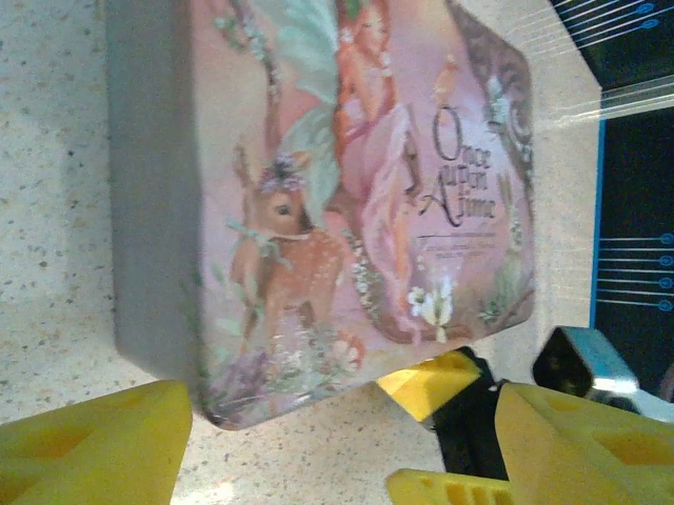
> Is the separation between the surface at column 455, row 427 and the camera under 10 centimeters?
no
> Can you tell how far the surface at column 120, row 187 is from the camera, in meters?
Maybe 0.165 meters.
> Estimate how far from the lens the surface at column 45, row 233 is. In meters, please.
Estimated at 0.159 meters.
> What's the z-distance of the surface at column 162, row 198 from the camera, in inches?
5.2 inches, roughly.
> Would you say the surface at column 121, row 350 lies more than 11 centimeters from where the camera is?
yes
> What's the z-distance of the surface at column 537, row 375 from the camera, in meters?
I'd estimate 0.237 meters.
